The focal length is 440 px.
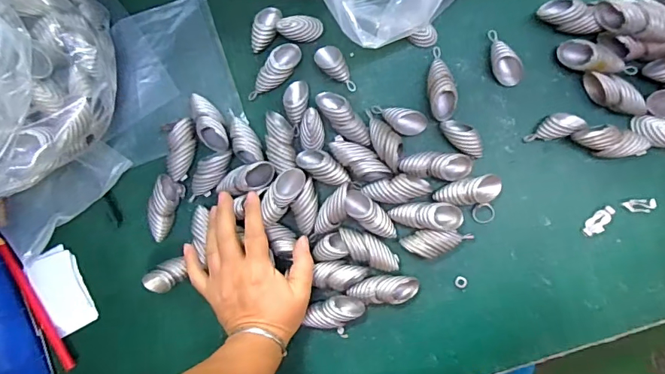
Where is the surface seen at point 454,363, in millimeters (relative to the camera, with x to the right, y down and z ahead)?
(120, 174, 433)

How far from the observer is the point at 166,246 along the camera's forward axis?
475 millimetres

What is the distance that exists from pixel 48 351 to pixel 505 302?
483 millimetres

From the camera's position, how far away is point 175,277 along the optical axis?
1.474 ft

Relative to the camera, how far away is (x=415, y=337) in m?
0.438

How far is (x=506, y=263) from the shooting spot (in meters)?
0.427

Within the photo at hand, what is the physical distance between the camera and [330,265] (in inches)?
17.02

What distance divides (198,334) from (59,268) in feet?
0.568

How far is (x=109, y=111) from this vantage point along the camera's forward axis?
41.1 cm

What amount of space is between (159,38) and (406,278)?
357mm

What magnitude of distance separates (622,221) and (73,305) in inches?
22.22

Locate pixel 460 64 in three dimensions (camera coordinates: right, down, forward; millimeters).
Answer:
(127, -122, 438)

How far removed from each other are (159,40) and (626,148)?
1.552ft

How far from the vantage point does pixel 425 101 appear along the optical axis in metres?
0.439

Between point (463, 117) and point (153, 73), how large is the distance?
12.78 inches

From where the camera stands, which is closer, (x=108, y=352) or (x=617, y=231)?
(x=617, y=231)

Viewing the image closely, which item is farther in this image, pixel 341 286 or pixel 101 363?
pixel 101 363

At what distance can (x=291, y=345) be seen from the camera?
0.451m

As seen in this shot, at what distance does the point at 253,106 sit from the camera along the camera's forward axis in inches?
18.25

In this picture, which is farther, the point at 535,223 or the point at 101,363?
the point at 101,363

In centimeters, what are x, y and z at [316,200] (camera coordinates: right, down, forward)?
(-1.6, 1.3, 44.1)
